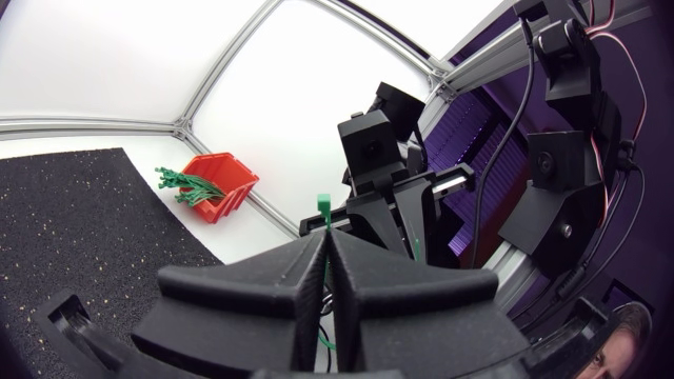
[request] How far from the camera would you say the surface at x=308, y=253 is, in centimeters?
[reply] approximately 7.2 cm
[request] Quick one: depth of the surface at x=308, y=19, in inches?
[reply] approximately 30.2 in
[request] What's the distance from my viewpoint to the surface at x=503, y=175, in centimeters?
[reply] approximately 226.0 cm
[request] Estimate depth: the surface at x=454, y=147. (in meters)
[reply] approximately 2.456 m
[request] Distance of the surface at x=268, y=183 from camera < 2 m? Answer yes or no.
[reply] yes
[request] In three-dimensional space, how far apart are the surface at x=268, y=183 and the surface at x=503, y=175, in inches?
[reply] approximately 106.2 in
